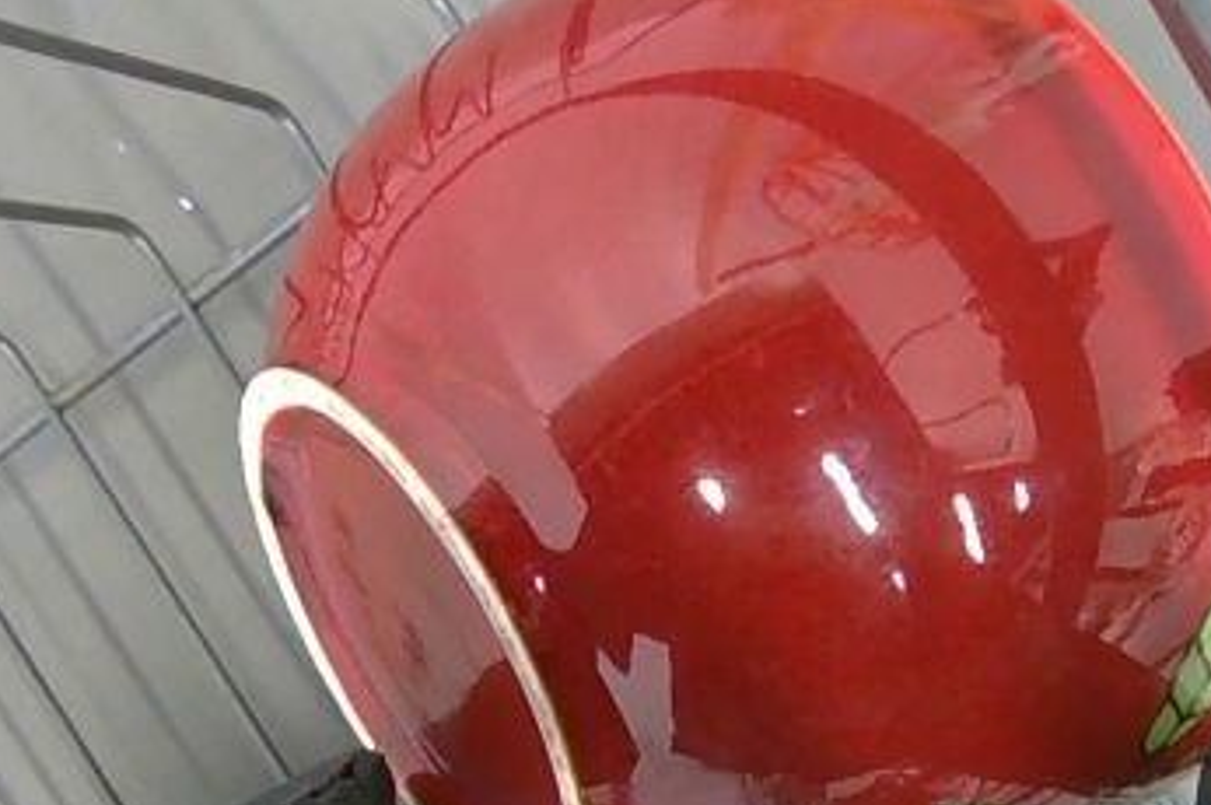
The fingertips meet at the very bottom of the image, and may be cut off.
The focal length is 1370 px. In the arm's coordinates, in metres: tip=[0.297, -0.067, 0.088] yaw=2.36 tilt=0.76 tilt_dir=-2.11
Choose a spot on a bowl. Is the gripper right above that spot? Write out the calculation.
Bowl: at (768, 449)
Going straight down, the gripper lands at: (789, 783)
Error right in the image ≈ 0.009 m
Error up in the image ≈ 0.037 m
Image right, in the arm's axes = (cos(yaw), sin(yaw)) = (cos(2.36), sin(2.36)) = (-0.710, 0.704)
Image up, in the arm's axes = (-sin(yaw), cos(yaw)) = (-0.704, -0.710)
Move = error right · image right + error up · image up = 0.009 · (-0.710, 0.704) + 0.037 · (-0.704, -0.710) = (-0.032, -0.020) m
Target = tip + move = (0.297, -0.067) + (-0.032, -0.020) = (0.265, -0.087) m
Length of the move = √((-0.032)² + (-0.020)²) = 0.038 m
Lined up (within 0.02 m)? 0.038 ≥ 0.02, so no
